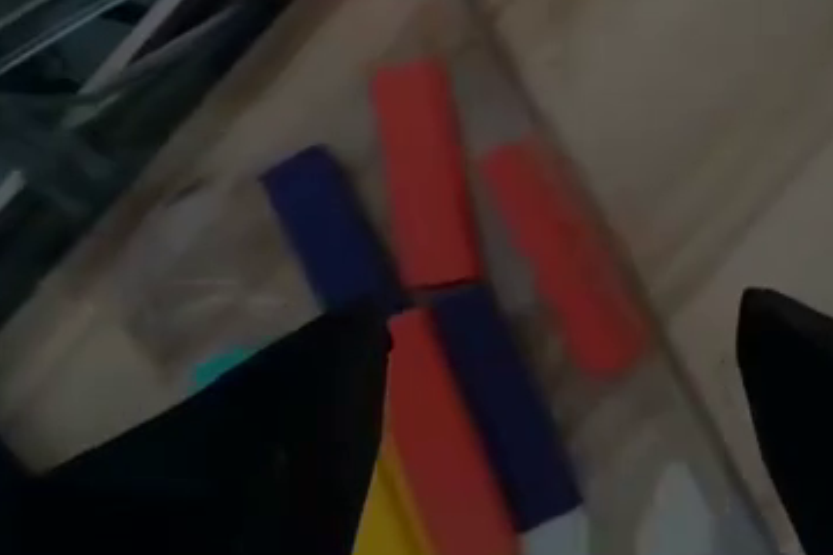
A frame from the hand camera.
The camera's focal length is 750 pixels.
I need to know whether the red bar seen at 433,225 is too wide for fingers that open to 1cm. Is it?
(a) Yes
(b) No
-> a
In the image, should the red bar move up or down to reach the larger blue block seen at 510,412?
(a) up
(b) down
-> b
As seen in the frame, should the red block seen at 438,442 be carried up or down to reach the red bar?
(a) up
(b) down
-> a
